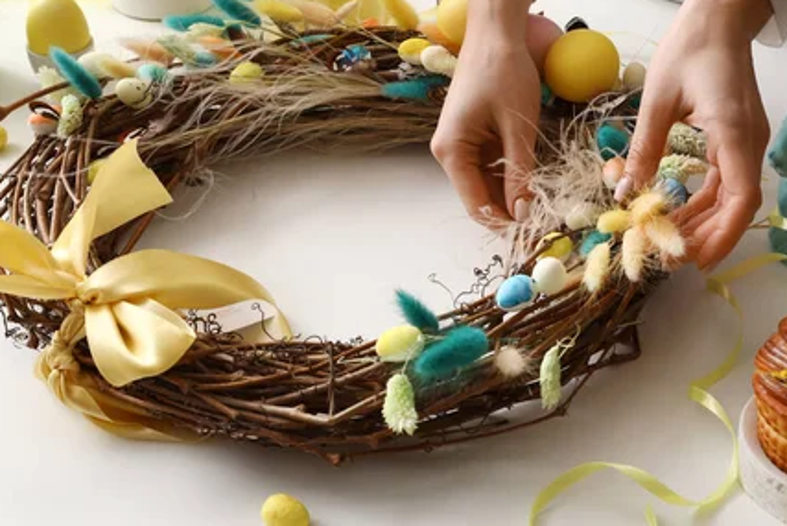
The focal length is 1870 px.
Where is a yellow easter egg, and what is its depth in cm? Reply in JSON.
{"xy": [581, 65], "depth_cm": 124.8}
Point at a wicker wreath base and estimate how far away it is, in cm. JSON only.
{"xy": [316, 366], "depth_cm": 104.7}
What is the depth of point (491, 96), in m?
1.20
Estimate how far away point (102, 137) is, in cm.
126.7
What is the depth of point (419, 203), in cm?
125.7
